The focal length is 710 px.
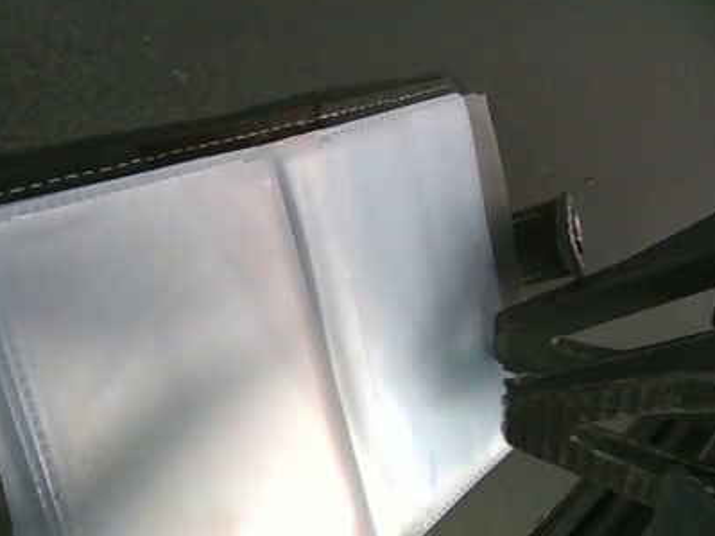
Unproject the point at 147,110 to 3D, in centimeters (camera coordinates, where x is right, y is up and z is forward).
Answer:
(-3.7, 2.8, 12.4)

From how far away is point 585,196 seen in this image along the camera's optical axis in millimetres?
240

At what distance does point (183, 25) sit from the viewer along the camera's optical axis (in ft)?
0.43

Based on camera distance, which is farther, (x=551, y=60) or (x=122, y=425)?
(x=551, y=60)

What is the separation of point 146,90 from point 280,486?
0.08 meters

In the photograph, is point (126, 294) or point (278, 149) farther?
point (278, 149)

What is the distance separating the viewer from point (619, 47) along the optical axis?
0.26m

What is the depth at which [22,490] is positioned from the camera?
0.316ft

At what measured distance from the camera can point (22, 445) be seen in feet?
0.31

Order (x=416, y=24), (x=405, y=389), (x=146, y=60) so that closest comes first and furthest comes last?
(x=146, y=60), (x=405, y=389), (x=416, y=24)

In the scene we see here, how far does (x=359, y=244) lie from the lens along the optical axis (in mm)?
147

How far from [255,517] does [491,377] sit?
0.265ft

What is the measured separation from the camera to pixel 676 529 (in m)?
0.09

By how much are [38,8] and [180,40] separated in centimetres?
2.6

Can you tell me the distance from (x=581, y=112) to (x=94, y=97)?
0.17 m

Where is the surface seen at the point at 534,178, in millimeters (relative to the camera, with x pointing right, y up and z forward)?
(54, 27, 217)

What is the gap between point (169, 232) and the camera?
0.11m

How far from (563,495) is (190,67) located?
174 millimetres

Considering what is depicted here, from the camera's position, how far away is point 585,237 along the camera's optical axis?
0.24 meters

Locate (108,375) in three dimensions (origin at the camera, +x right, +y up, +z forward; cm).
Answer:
(-3.8, -1.6, 10.6)

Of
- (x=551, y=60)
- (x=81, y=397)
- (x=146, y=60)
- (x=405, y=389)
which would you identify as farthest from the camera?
(x=551, y=60)

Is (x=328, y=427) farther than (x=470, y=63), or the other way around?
(x=470, y=63)
